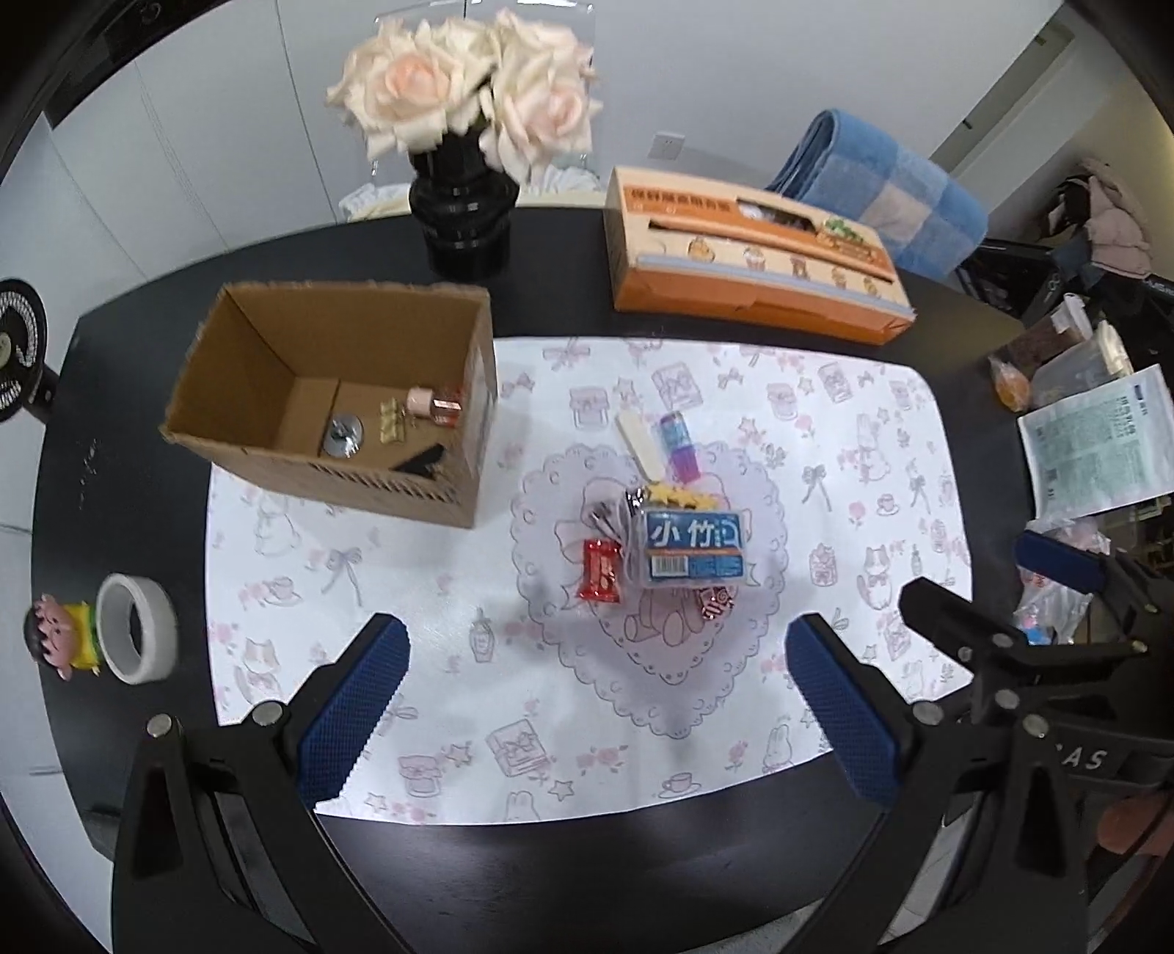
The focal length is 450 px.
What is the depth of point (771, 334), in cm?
41.8
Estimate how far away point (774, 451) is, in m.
0.39
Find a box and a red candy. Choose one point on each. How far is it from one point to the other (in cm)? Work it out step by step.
Box: pixel (690, 246), depth ~ 34.3 cm
Red candy: pixel (601, 555), depth ~ 32.9 cm
Gap in the image plane ~ 26.7 cm
Depth gap = 34.3 - 32.9 = 1.4 cm
Straight-line distance = sqrt(gap in the image plane**2 + depth gap**2) = sqrt(26.7**2 + 1.4**2) = 26.7 cm
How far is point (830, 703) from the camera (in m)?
0.08
